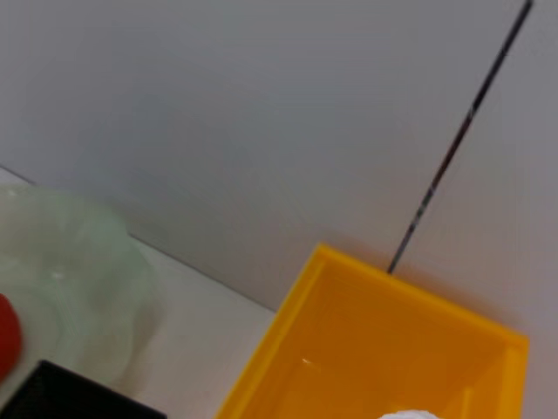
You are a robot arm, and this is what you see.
Could you estimate how far the spot at <432, 283> is from the camera (cm)? 38.1 cm.
Estimate the extra distance from the camera to the spot at <311, 391> compared with the spot at <498, 202>. In cm, please. 8.9 cm.
How much farther from the viewer is the spot at <282, 251> than the spot at <398, 37> (cm)? 12.0 cm.
Give me the range from the camera to the spot at <475, 211>. In cm, please. 33.3 cm.
Given 80 cm, is the spot at <224, 214> nearer the camera than that? Yes.
